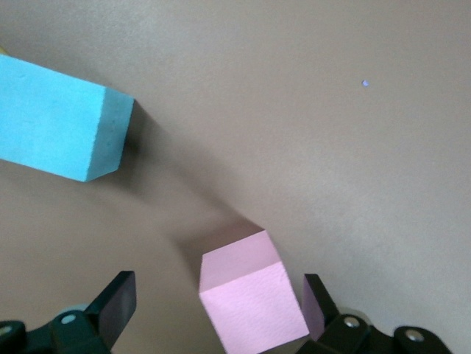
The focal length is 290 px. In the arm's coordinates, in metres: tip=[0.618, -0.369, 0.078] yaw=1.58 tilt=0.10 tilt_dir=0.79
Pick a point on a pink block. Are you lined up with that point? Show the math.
Pink block: pixel (249, 296)
Going straight down, the gripper lands at: (219, 237)
Error right in the image ≈ 0.020 m
Error up in the image ≈ -0.019 m
Image right, in the arm's axes = (cos(yaw), sin(yaw)) = (cos(1.58), sin(1.58)) = (-0.009, 1.000)
Image up, in the arm's axes = (-sin(yaw), cos(yaw)) = (-1.000, -0.009)
Move = error right × image right + error up × image up = 0.020 × (-0.009, 1.000) + (-0.019) × (-1.000, -0.009) = (0.019, 0.020) m
Goal = tip + move = (0.618, -0.369) + (0.019, 0.020) = (0.637, -0.349) m
Distance to move = √(0.019² + 0.020²) = 0.028 m
Lined up (within 0.02 m)? 0.028 ≥ 0.02, so no
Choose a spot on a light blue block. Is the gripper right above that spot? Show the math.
Light blue block: pixel (59, 126)
Going straight down, the gripper lands at: (219, 237)
Error right in the image ≈ -0.091 m
Error up in the image ≈ 0.095 m
Image right, in the arm's axes = (cos(yaw), sin(yaw)) = (cos(1.58), sin(1.58)) = (-0.009, 1.000)
Image up, in the arm's axes = (-sin(yaw), cos(yaw)) = (-1.000, -0.009)
Move = error right × image right + error up × image up = -0.091 × (-0.009, 1.000) + 0.095 × (-1.000, -0.009) = (-0.094, -0.092) m
Goal = tip + move = (0.618, -0.369) + (-0.094, -0.092) = (0.524, -0.461) m
Distance to move = √((-0.094)² + (-0.092)²) = 0.132 m
Lined up (within 0.02 m)? 0.132 ≥ 0.02, so no
